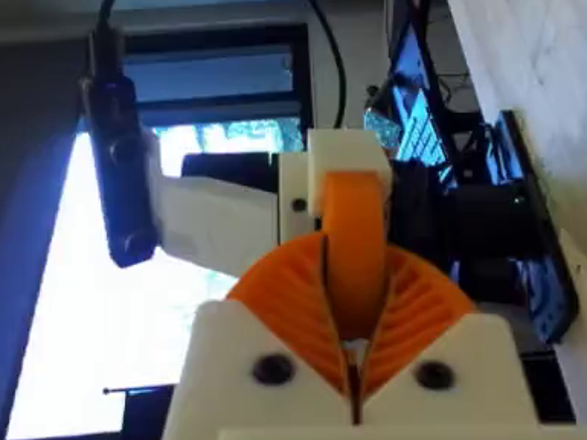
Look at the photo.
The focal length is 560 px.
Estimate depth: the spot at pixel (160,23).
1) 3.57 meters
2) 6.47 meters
1
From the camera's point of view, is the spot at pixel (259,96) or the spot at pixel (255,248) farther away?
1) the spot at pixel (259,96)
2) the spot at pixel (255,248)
1
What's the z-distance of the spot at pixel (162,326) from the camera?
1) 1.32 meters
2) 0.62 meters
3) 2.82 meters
3
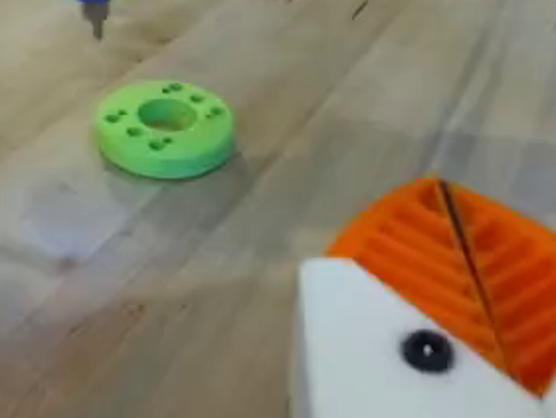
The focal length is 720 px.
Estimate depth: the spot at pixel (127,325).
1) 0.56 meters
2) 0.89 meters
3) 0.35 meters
3
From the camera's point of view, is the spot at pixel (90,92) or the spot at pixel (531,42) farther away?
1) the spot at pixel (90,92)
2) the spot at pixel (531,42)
2
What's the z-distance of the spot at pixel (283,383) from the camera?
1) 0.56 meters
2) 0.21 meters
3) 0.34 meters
3
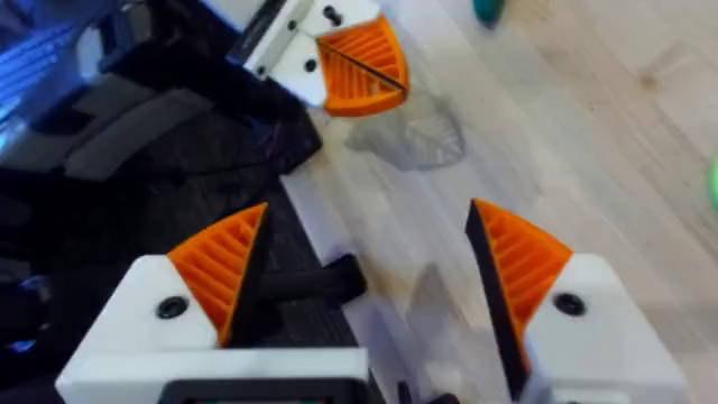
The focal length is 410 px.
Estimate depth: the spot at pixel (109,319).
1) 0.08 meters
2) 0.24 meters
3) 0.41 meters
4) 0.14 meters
4
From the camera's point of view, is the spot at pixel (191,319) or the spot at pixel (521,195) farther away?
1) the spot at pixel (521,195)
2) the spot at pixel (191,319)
1
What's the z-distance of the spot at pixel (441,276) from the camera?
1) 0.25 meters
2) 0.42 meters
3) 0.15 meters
2
